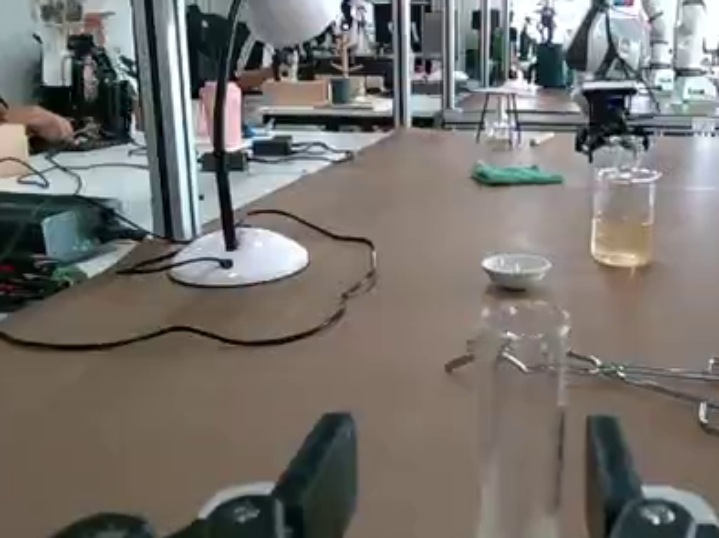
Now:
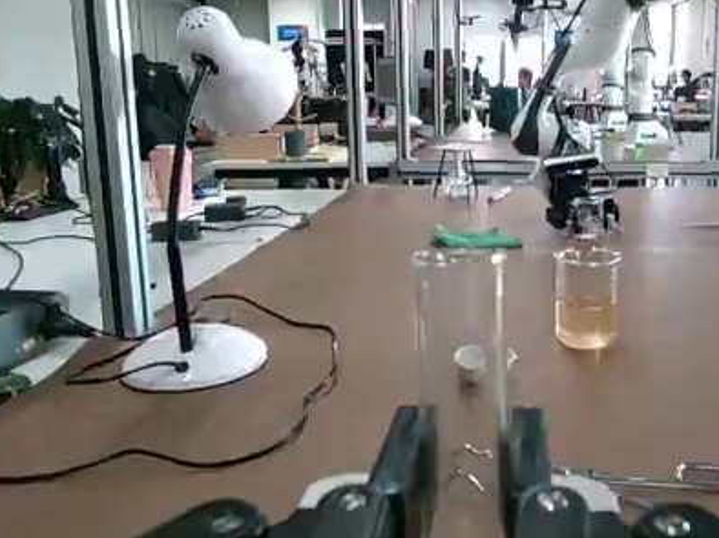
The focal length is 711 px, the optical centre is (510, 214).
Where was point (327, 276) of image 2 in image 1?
[369, 200]
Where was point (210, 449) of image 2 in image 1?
[251, 330]
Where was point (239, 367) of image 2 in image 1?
[281, 268]
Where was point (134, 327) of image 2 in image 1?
[182, 232]
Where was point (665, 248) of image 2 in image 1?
[708, 188]
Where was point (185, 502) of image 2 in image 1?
[226, 371]
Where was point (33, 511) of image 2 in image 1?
[87, 372]
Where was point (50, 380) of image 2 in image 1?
[103, 274]
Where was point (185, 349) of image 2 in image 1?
[230, 248]
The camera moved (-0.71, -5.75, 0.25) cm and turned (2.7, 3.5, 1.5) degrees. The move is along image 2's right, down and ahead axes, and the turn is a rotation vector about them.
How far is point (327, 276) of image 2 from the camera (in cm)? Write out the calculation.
In image 1: (369, 200)
Lens distortion: small
Without the rotation = (369, 200) rotated by (-2.7, -3.5, -1.5) degrees = (323, 238)
Shift in y = 238 - 276 = -38 px
Pixels from centre = 238 - 214 = 24 px
Depth = (focal length * move down - pixels from centre * move ahead) / shift = (711 * (-5.75) - 24 * 0.25) / (-38) = (-4088.25 - 6) / (-38) = -4094.25 / (-38) = 107.7 cm
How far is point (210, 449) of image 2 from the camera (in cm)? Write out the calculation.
In image 1: (251, 330)
Lens distortion: small
Without the rotation = (251, 330) rotated by (-2.7, -3.5, -1.5) degrees = (202, 376)
Shift in y = 376 - 449 = -73 px
Pixels from centre = 376 - 214 = 162 px
Depth = (focal length * move down - pixels from centre * move ahead) / shift = (711 * (-5.75) - 162 * 0.25) / (-73) = (-4088.25 - 40.5) / (-73) = -4128.75 / (-73) = 56.6 cm
